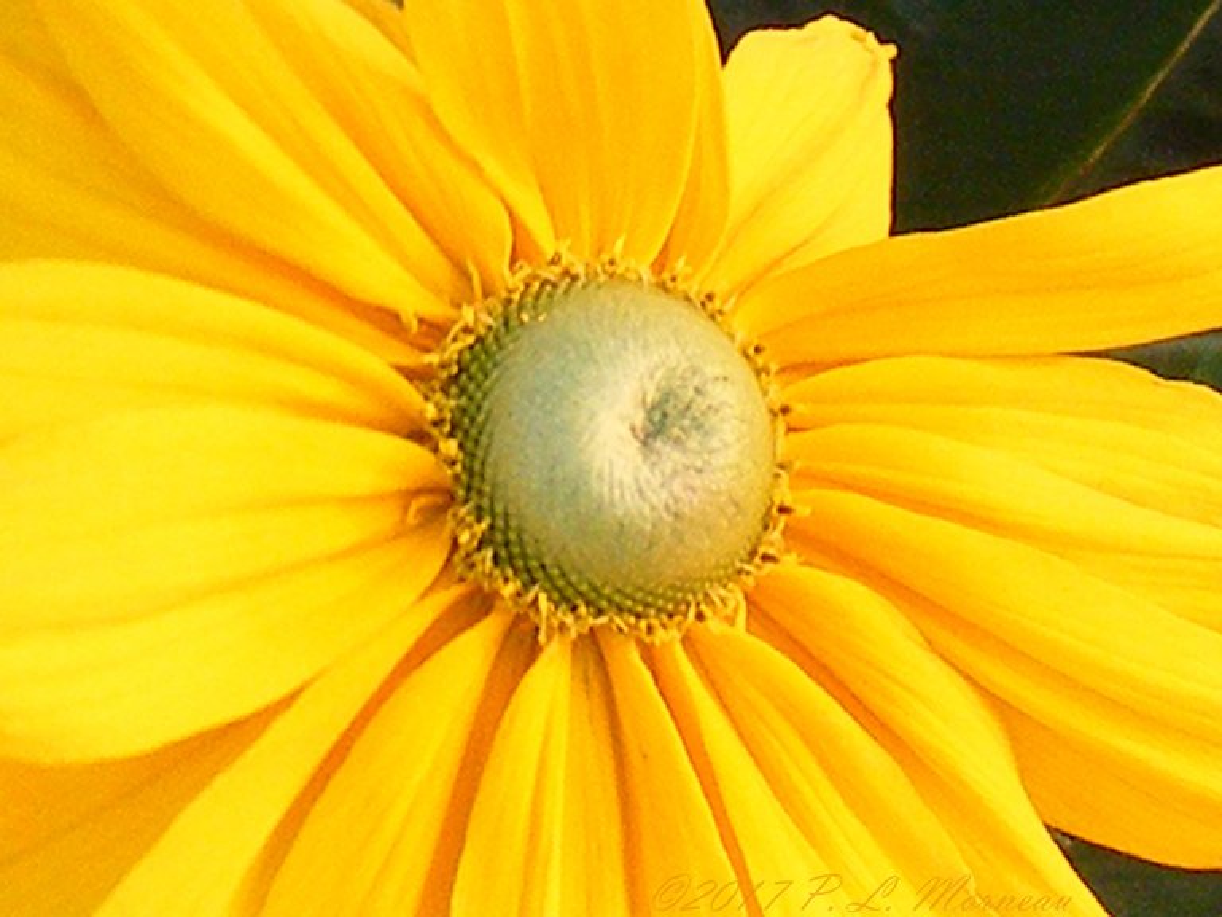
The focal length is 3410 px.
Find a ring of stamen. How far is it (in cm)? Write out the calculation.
Location: (607, 451)
Edge pixels: (514, 279), (702, 620)
Span in the image = √((702 − 514)² + (620 − 279)²) = 389 px
Actual span ≈ 2.4 cm
Distance = focal length × actual span ÷ span in the image = 3410 × 2.4 ÷ 389 = 21.0 cm
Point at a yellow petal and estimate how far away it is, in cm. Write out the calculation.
Location: (266, 787)
Edge pixels: (132, 914), (444, 593)
Span in the image = √((444 − 132)² + (914 − 593)²) = 448 px
Actual span ≈ 2.6 cm
Distance = focal length × actual span ÷ span in the image = 3410 × 2.6 ÷ 448 = 19.8 cm
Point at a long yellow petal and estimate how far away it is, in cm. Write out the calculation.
Location: (826, 774)
Edge pixels: (708, 631), (918, 898)
Span in the image = √((918 − 708)² + (898 − 631)²) = 340 px
Actual span ≈ 2.1 cm
Distance = focal length × actual span ÷ span in the image = 3410 × 2.1 ÷ 340 = 21.1 cm
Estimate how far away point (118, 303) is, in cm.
19.3
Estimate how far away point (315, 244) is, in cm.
20.1
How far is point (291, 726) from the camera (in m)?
0.198
